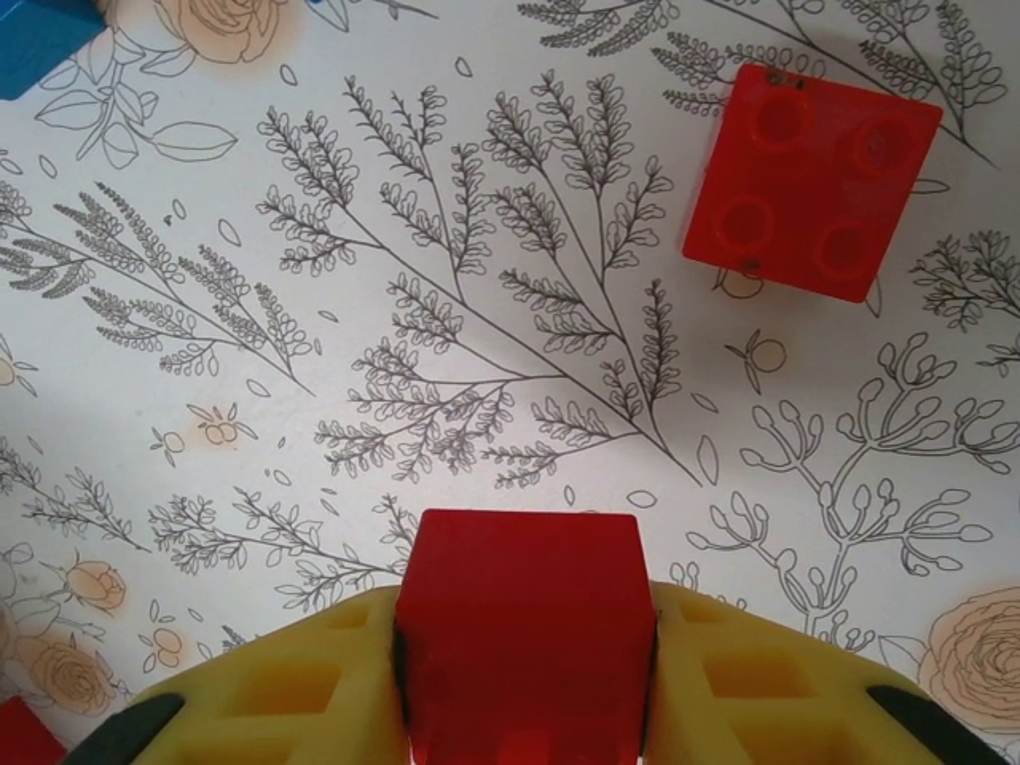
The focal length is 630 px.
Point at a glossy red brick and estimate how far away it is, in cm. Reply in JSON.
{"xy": [816, 160], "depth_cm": 9.6}
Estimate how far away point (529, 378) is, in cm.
13.8
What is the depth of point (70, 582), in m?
0.18
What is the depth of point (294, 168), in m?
0.13
